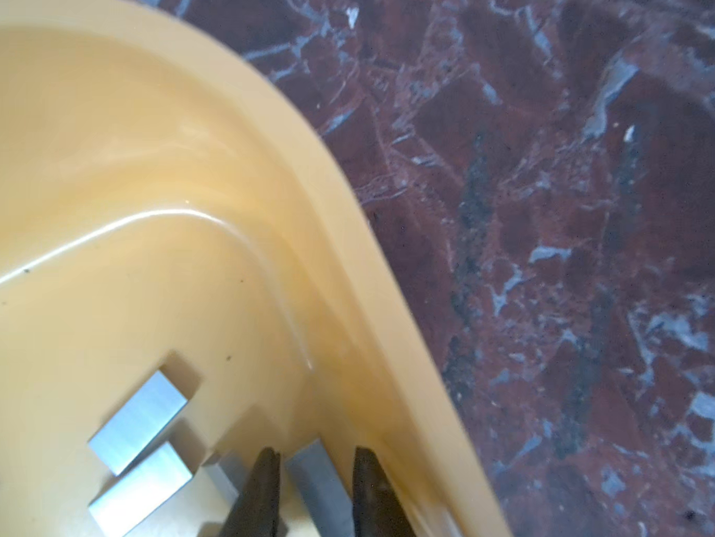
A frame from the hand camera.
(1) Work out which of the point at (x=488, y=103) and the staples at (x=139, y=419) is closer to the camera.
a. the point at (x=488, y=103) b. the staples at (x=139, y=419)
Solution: b
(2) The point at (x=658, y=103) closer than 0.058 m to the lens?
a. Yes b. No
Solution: b
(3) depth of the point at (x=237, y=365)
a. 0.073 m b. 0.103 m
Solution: b
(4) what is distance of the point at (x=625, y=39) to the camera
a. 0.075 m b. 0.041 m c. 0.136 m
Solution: c
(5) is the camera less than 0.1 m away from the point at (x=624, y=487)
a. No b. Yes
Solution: a
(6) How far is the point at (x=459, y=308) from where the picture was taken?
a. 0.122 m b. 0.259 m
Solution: a
